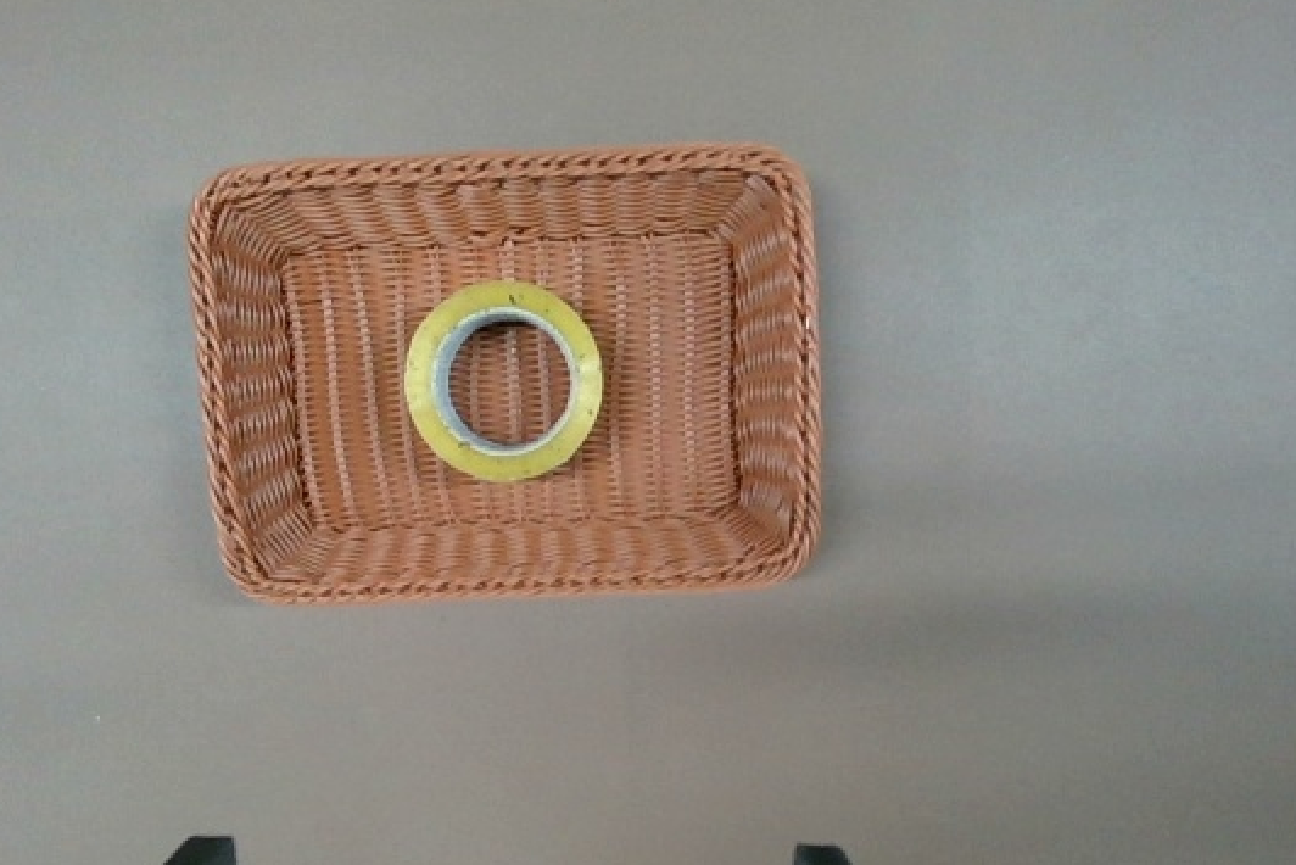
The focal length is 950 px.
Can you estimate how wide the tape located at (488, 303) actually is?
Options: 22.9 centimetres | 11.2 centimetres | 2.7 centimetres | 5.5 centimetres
11.2 centimetres
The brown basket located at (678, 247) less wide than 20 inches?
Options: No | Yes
Yes
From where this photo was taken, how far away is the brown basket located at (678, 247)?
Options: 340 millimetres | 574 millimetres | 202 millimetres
574 millimetres
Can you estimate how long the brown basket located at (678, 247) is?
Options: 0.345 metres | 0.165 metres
0.345 metres
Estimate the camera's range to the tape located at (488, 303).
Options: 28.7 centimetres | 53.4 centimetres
53.4 centimetres
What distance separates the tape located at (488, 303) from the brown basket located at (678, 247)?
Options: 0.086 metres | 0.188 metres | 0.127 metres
0.127 metres
